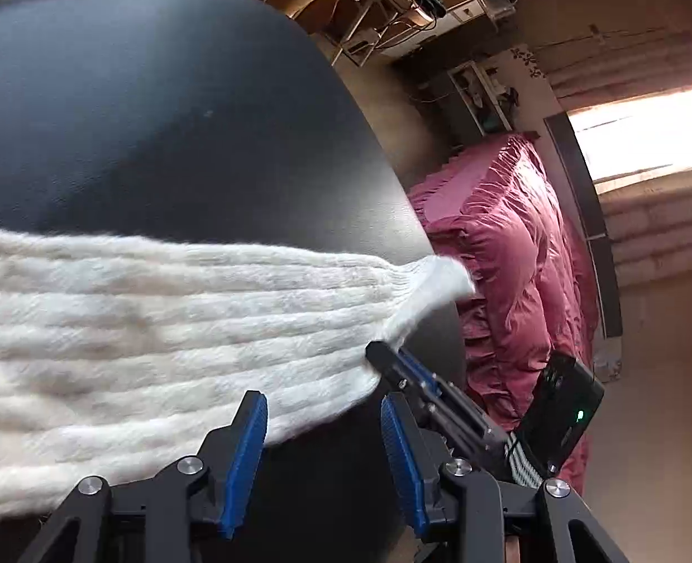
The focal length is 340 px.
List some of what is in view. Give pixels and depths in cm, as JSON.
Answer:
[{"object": "cream ribbed knit sweater", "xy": [101, 319], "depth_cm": 12.4}, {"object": "pink cover", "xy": [509, 263], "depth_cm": 68.1}, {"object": "round black table", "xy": [129, 129], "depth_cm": 16.3}]

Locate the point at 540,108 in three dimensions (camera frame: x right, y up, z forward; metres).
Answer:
(1.362, 1.220, 1.900)

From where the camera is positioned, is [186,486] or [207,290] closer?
[186,486]

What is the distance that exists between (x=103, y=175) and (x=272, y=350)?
0.468ft

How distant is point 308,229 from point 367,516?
0.766 feet

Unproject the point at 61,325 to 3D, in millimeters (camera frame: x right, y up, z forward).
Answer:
(-119, -16, 107)

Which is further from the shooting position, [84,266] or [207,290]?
[207,290]

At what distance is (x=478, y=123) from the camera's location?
201.2cm

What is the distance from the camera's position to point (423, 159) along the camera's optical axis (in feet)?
5.793

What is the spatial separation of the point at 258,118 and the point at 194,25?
0.113m

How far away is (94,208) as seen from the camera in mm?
142

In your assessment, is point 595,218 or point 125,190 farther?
point 595,218

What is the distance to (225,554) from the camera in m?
0.143

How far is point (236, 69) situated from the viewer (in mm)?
237

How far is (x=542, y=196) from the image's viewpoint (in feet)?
4.371

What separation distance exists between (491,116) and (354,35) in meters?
1.242

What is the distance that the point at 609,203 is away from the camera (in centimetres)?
197.2

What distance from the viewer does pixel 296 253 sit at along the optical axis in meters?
0.236
